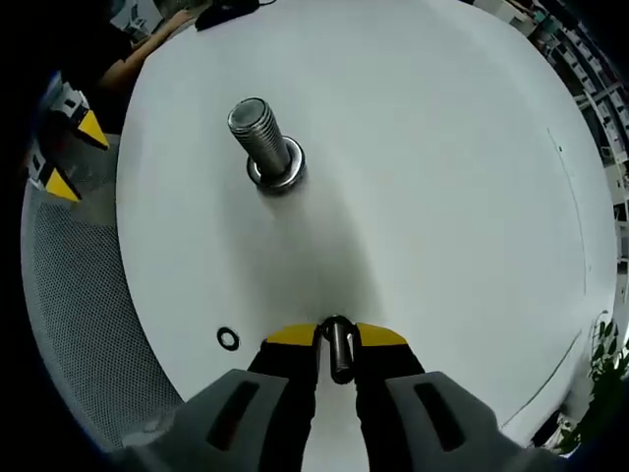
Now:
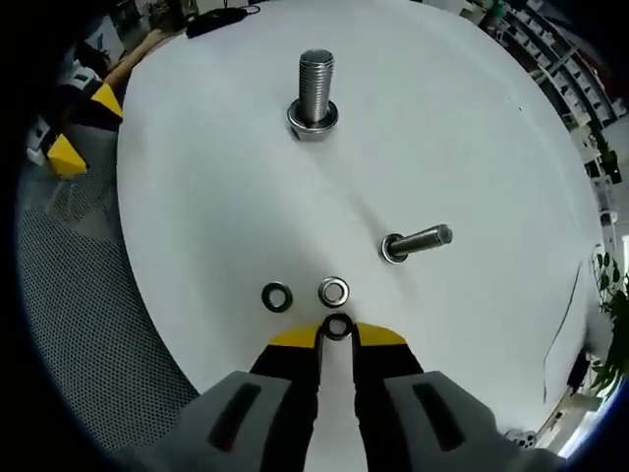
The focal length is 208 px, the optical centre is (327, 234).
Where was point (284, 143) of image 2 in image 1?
[250, 193]
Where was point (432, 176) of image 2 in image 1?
[414, 248]
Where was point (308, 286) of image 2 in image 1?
[252, 338]
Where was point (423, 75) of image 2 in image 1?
[447, 97]
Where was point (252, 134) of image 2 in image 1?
[220, 173]
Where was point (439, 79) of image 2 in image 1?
[468, 103]
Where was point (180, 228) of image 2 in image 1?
[158, 259]
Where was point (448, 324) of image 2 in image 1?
hidden
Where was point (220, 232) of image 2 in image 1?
[187, 273]
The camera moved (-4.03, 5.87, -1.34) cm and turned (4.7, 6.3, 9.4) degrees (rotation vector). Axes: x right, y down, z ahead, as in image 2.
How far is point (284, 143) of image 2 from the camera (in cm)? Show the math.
In image 1: (250, 193)
Lens distortion: too large to triangulate
Depth: about 14.2 cm
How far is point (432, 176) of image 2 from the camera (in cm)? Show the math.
In image 1: (414, 248)
Lens distortion: too large to triangulate
Depth: about 14.9 cm
